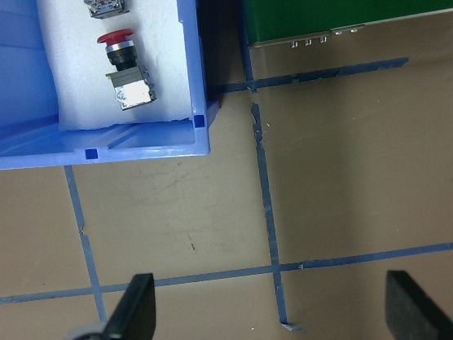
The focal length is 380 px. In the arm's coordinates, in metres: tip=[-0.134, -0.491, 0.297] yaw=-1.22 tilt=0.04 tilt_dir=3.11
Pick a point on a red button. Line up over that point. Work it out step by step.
Red button: at (121, 67)
Where the gripper would land: (253, 154)
Gap right in the picture ≈ -0.137 m
Gap up in the picture ≈ 0.105 m
Picture right, in the arm's axes = (cos(yaw), sin(yaw)) = (cos(-1.22), sin(-1.22)) = (0.344, -0.939)
Picture up, in the arm's axes = (-sin(yaw), cos(yaw)) = (0.939, 0.344)
Move = gap right * picture right + gap up * picture up = -0.137 * (0.344, -0.939) + 0.105 * (0.939, 0.344) = (0.051, 0.165) m
Target = tip + move = (-0.134, -0.491) + (0.051, 0.165) = (-0.083, -0.326) m
Length of the move = sqrt(0.051^2 + 0.165^2) = 0.173 m
Lined up before the move (within 0.02 m)? 0.173 >= 0.02, so no
